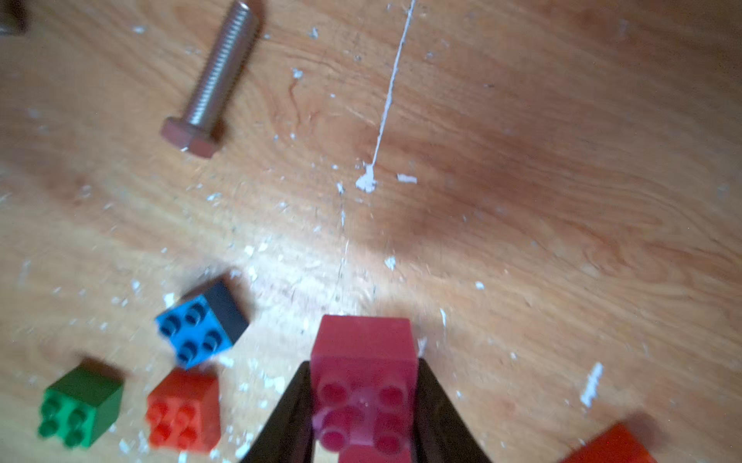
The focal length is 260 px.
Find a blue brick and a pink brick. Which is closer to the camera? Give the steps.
Blue brick: at (205, 325), depth ≈ 13.8 cm
Pink brick: at (364, 355), depth ≈ 7.2 cm
Comparison: 7.2 < 13.8
Answer: pink brick
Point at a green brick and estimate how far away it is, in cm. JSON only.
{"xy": [81, 406], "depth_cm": 15.7}
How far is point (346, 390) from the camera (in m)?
0.071
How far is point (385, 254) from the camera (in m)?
0.144
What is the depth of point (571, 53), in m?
0.119
